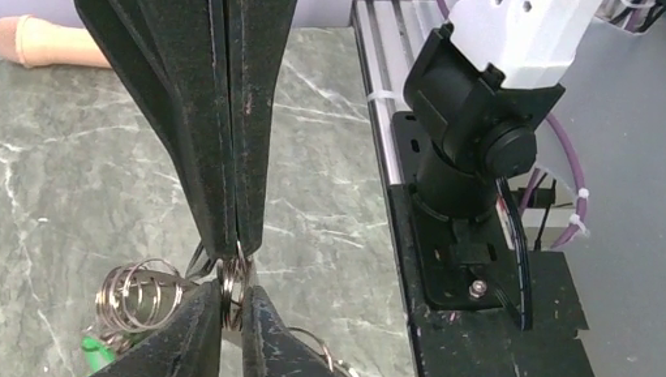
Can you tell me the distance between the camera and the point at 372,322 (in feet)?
1.324

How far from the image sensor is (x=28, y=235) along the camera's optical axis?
16.33 inches

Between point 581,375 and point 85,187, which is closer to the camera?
point 581,375

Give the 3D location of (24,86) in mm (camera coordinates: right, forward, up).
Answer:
(-302, 523, 101)

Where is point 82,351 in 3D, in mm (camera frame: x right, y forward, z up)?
(-171, 361, -112)

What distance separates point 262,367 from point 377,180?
0.409 metres

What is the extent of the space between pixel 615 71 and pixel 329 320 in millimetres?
417

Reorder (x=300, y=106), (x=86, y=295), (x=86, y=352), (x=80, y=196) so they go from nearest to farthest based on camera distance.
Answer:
(x=86, y=352)
(x=86, y=295)
(x=80, y=196)
(x=300, y=106)

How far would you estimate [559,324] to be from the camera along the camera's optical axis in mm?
415

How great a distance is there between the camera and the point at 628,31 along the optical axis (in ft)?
2.189

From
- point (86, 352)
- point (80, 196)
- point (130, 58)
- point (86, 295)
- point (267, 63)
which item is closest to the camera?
point (267, 63)

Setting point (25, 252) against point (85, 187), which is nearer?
point (25, 252)

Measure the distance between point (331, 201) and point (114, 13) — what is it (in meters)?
0.344

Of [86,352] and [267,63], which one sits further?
[86,352]

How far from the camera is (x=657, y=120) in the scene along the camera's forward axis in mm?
575

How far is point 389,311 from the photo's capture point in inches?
16.20

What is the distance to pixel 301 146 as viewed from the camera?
0.508 metres

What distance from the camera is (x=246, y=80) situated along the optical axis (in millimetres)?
110

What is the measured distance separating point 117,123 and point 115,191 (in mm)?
82

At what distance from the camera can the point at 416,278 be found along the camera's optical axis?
0.427 metres

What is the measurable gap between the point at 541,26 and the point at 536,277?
0.196 meters

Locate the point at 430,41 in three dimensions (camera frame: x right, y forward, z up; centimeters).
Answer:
(6.1, 37.9, 9.3)

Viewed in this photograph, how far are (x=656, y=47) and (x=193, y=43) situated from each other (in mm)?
668
